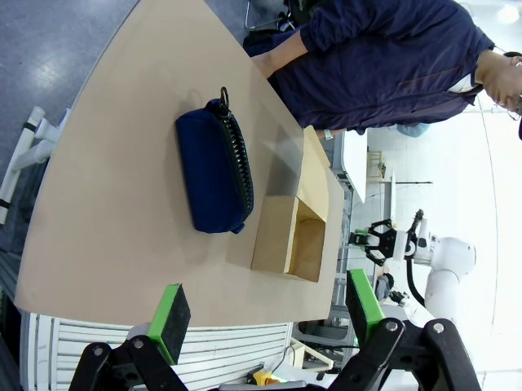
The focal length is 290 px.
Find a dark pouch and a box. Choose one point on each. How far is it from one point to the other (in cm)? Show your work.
Dark pouch: pixel (213, 151), depth ≈ 45.1 cm
Box: pixel (292, 221), depth ≈ 66.0 cm
Gap in the image plane ≈ 19.2 cm
Depth gap = 66.0 − 45.1 = 20.9 cm
Total distance = √(gap in the image plane² + depth gap²) = √(19.2² + 20.9²) = 28.4 cm
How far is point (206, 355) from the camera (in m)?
0.721
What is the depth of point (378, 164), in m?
4.503
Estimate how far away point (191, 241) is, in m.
0.502
